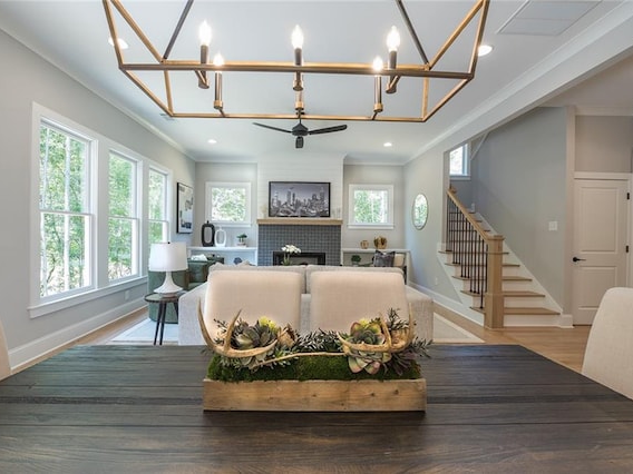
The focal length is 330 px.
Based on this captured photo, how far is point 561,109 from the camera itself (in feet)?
14.3

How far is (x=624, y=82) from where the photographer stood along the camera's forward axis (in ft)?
12.2

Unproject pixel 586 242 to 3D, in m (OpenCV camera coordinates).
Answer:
(3.47, 0.06, 4.42)

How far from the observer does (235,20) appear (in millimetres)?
2467

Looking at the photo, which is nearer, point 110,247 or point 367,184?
point 110,247

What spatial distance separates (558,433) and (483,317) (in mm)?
3921

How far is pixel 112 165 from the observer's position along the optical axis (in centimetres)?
418

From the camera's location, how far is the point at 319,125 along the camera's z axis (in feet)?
16.5

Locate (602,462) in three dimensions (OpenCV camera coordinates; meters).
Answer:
(0.61, 0.48, 0.74)

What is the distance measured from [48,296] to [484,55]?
4.64m

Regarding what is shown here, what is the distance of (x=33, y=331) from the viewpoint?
113 inches

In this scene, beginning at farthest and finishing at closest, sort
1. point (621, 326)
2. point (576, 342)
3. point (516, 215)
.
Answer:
point (516, 215)
point (576, 342)
point (621, 326)

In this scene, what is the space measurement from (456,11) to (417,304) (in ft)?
7.33

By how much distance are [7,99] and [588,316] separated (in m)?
6.63

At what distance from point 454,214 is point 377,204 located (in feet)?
7.02

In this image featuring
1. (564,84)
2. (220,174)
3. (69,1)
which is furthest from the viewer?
(220,174)

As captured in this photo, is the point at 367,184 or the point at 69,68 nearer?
the point at 69,68

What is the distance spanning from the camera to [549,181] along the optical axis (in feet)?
14.8

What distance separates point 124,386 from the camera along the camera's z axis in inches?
40.1

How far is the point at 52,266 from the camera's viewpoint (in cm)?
320

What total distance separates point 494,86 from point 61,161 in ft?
15.2

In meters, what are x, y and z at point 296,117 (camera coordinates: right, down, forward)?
(-0.11, -0.63, 1.73)

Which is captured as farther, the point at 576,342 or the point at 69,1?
the point at 576,342
